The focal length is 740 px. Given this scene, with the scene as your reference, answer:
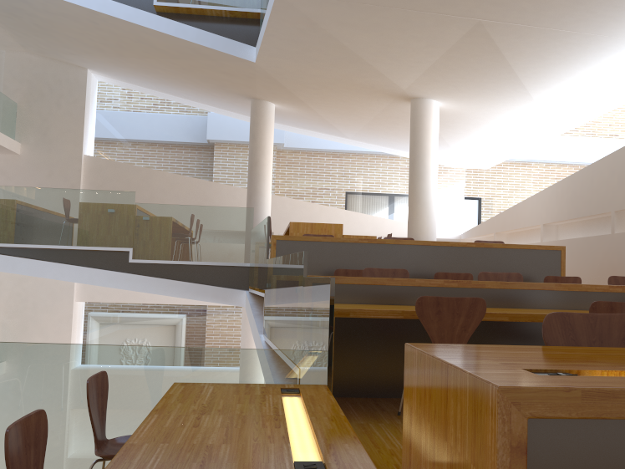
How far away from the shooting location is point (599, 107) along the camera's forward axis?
9.14 metres

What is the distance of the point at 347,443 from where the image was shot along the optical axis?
8.02 ft

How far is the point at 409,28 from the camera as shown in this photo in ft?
25.6

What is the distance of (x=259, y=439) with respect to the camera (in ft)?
8.13

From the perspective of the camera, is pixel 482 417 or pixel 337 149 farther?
pixel 337 149

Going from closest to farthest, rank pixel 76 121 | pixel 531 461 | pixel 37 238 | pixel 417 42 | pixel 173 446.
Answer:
pixel 531 461 < pixel 173 446 < pixel 417 42 < pixel 37 238 < pixel 76 121

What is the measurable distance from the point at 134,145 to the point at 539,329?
450 inches

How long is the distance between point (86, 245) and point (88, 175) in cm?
483

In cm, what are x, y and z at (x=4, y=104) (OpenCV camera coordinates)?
(-561, -237, 1375)

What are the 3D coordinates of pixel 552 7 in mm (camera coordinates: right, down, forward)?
(2238, -2111, 6768)

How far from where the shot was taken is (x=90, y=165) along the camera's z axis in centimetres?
1459

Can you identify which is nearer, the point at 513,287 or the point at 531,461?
the point at 531,461

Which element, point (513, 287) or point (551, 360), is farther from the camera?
point (513, 287)

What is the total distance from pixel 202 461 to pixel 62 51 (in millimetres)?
12719

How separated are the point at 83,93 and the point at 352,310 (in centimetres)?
1182

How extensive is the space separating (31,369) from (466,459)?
3025 mm

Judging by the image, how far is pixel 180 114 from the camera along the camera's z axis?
15.0 meters

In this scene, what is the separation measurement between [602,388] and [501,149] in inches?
483

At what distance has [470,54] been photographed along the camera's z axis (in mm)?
8419

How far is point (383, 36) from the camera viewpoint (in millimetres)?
8179

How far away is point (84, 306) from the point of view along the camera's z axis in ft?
48.1

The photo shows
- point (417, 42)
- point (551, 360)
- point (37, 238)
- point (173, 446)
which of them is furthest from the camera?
point (37, 238)

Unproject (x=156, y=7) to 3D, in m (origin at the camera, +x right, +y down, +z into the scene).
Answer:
(-2.18, -3.19, 10.44)
